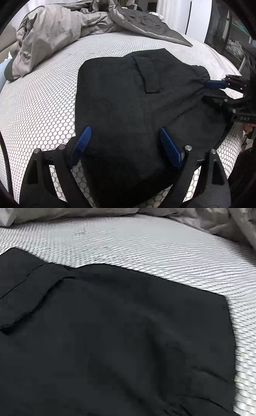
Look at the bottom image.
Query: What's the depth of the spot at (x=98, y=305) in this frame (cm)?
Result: 21.0 cm
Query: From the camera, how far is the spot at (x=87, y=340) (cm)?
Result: 18.0 cm
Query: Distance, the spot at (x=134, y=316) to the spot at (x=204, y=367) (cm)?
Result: 7.3 cm
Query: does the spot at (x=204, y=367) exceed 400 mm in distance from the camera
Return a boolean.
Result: false
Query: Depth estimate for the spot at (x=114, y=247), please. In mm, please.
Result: 451 mm
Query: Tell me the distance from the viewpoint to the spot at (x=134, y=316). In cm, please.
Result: 20.3 cm
